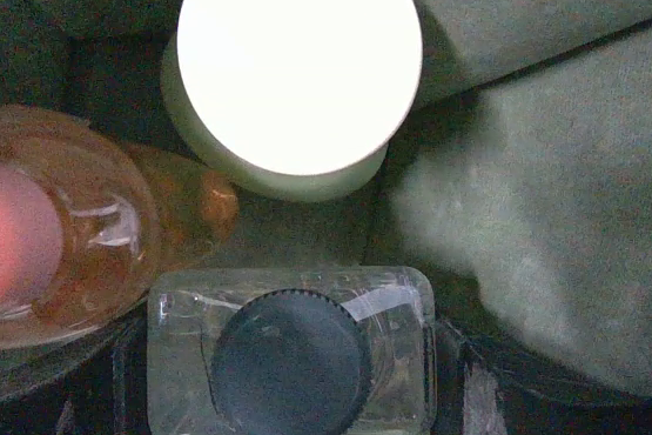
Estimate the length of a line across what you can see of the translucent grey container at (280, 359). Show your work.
Actual size ≈ 7.1 cm
Opposite edges: (148, 362), (433, 357)
Size in pixels = √((433 - 148)² + (362 - 357)²) = 285 px
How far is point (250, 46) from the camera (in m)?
0.087
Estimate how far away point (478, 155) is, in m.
0.159
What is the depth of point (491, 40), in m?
0.120
